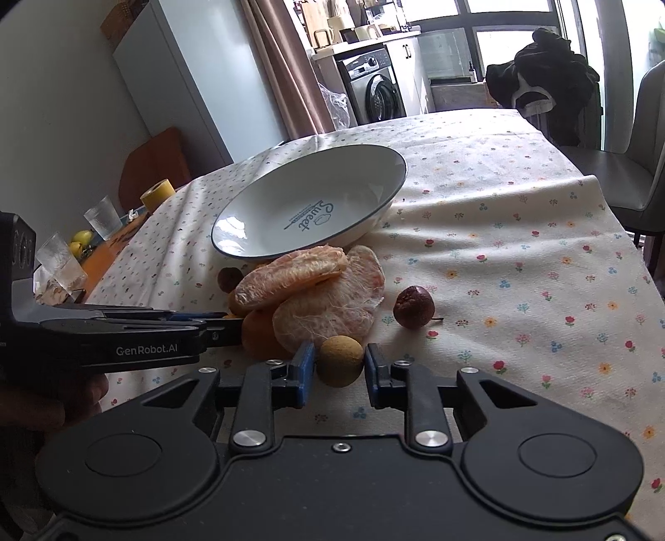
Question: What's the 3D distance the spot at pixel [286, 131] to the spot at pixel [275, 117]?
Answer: The distance is about 0.087 m.

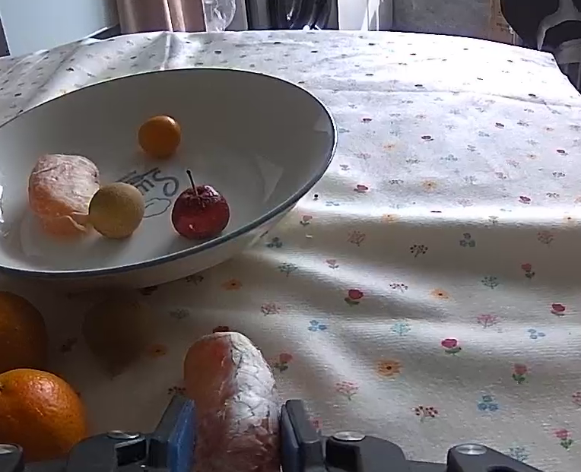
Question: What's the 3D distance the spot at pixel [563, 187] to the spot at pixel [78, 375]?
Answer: The distance is about 0.267 m.

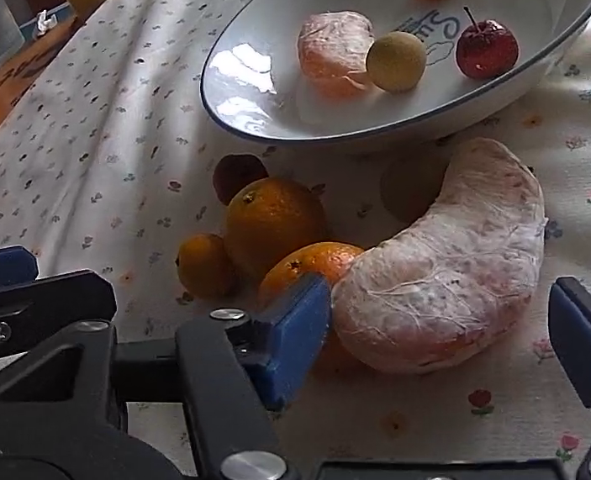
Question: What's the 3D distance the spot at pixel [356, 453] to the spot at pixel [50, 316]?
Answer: The distance is about 0.096 m.

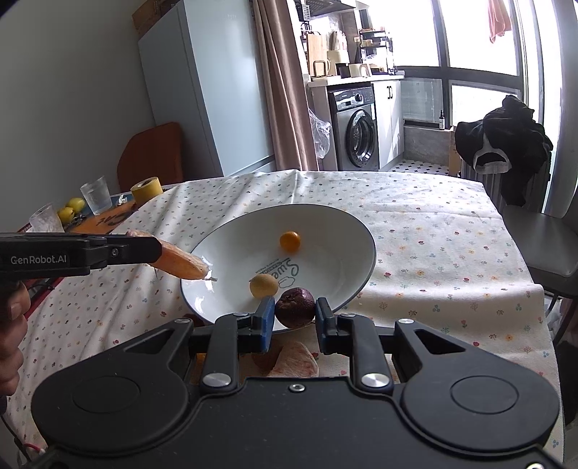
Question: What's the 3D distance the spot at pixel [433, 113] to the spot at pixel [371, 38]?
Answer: The distance is about 1.008 m.

